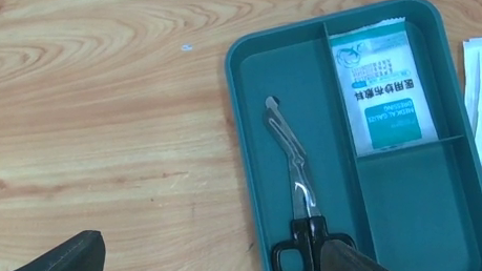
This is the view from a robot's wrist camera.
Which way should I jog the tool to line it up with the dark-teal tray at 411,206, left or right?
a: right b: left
a
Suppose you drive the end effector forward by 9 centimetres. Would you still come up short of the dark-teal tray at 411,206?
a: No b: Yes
b
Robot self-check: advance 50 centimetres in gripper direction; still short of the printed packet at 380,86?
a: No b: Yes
a
